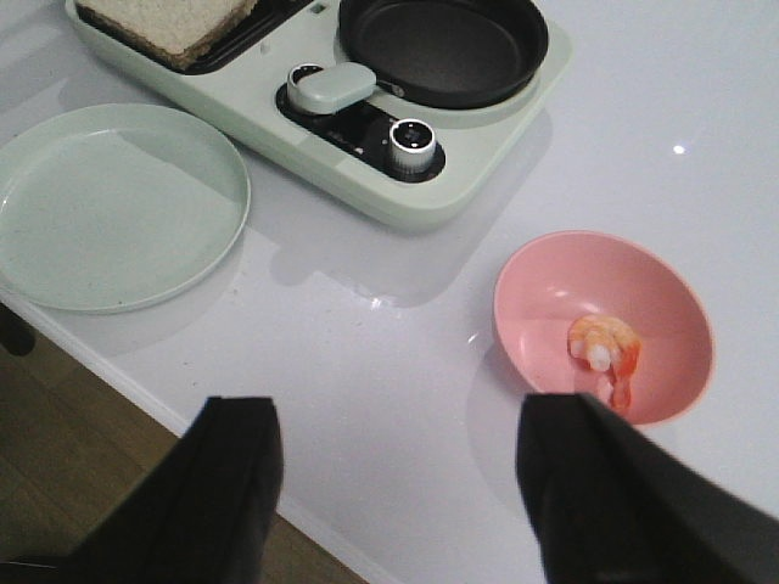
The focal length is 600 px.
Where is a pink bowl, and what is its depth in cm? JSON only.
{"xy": [564, 276], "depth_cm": 40.8}
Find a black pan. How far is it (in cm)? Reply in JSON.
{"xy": [442, 54], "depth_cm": 48.2}
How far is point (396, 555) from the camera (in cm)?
33.7
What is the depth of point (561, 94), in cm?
55.5
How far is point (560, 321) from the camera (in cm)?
41.1
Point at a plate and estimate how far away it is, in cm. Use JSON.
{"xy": [125, 197], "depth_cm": 43.8}
